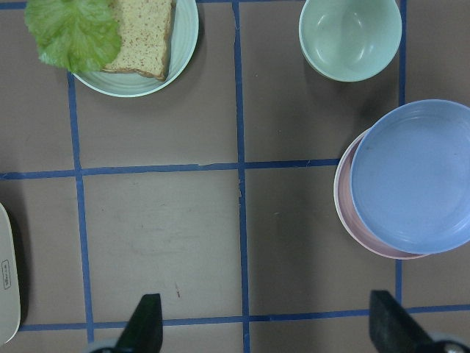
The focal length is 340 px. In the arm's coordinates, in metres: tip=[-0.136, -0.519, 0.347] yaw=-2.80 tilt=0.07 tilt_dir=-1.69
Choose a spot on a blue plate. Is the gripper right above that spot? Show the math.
Blue plate: pixel (410, 168)
Going straight down, the gripper lands at: (239, 204)
Offset right in the picture ≈ 0.237 m
Offset up in the picture ≈ 0.052 m
Picture right, in the arm's axes = (cos(yaw), sin(yaw)) = (cos(-2.80), sin(-2.80)) = (-0.942, -0.335)
Picture up, in the arm's axes = (-sin(yaw), cos(yaw)) = (0.335, -0.942)
Move = offset right × picture right + offset up × picture up = 0.237 × (-0.942, -0.335) + 0.052 × (0.335, -0.942) = (-0.206, -0.128) m
New position = tip + move = (-0.136, -0.519) + (-0.206, -0.128) = (-0.342, -0.647) m
Distance to move = √((-0.206)² + (-0.128)²) = 0.243 m
Lined up (within 0.02 m)? 0.243 ≥ 0.02, so no
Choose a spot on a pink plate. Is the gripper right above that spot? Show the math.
Pink plate: pixel (349, 218)
Going straight down, the gripper lands at: (239, 204)
Offset right in the picture ≈ 0.161 m
Offset up in the picture ≈ -0.021 m
Picture right, in the arm's axes = (cos(yaw), sin(yaw)) = (cos(-2.80), sin(-2.80)) = (-0.942, -0.335)
Picture up, in the arm's axes = (-sin(yaw), cos(yaw)) = (0.335, -0.942)
Move = offset right × picture right + offset up × picture up = 0.161 × (-0.942, -0.335) + (-0.021) × (0.335, -0.942) = (-0.159, -0.034) m
New position = tip + move = (-0.136, -0.519) + (-0.159, -0.034) = (-0.295, -0.553) m
Distance to move = √((-0.159)² + (-0.034)²) = 0.163 m
Lined up (within 0.02 m)? 0.163 ≥ 0.02, so no
